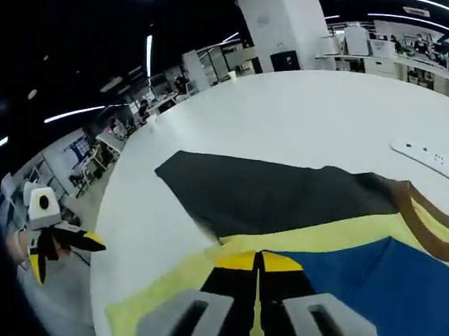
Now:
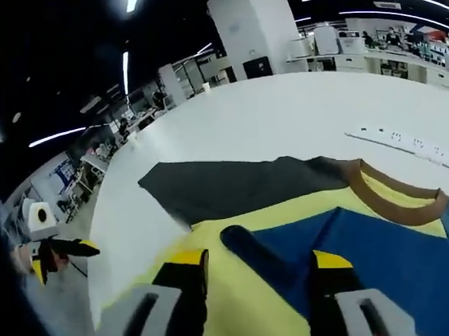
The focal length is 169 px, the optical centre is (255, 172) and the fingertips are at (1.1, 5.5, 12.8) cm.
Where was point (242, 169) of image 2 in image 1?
[279, 174]
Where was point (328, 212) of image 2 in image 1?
[379, 241]
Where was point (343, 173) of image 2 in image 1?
[393, 195]
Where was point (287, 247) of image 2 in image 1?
[335, 280]
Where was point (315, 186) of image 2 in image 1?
[365, 208]
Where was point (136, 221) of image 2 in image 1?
[150, 216]
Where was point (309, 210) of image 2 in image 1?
[360, 237]
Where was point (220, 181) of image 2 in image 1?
[253, 185]
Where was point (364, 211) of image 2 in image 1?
[413, 243]
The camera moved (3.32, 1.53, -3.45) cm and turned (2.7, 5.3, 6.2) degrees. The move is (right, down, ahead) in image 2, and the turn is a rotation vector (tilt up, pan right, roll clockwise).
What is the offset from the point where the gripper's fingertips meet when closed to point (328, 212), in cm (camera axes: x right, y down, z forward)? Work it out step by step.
Same point in image 1: (379, 241)
Lens distortion: too large to triangulate
Depth by eye ≈ 14.9 cm
Right of the camera ≈ 7.0 cm
Down from the camera ≈ 3.9 cm
Offset = (right, down, depth) - fingertips = (7.0, 3.9, 14.9) - (1.1, 5.5, 12.8) = (5.9, -1.6, 2.1) cm
Would closing now pinch that exact spot? no
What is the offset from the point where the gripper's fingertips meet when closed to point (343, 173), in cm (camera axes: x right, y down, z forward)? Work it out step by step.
Same point in image 1: (393, 195)
Lens distortion: too large to triangulate
Depth by eye ≈ 18.1 cm
Right of the camera ≈ 10.4 cm
Down from the camera ≈ 0.1 cm
Offset = (right, down, depth) - fingertips = (10.4, 0.1, 18.1) - (1.1, 5.5, 12.8) = (9.3, -5.4, 5.3) cm
Would closing now pinch that exact spot? no
